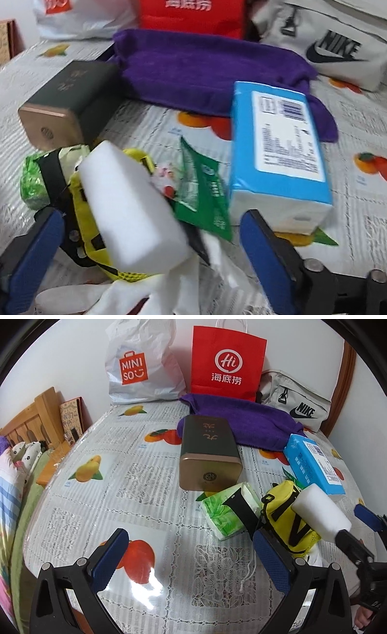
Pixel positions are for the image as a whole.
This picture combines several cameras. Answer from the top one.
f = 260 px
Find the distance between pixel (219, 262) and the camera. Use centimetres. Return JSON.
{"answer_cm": 15.5}
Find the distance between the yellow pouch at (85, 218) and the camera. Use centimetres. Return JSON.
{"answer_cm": 18.6}
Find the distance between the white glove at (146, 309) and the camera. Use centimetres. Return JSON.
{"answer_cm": 15.0}
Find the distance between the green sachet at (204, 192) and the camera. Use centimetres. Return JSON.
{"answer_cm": 20.6}
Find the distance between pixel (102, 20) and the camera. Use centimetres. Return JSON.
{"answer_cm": 46.7}
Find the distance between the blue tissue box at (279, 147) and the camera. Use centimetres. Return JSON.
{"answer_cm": 21.6}
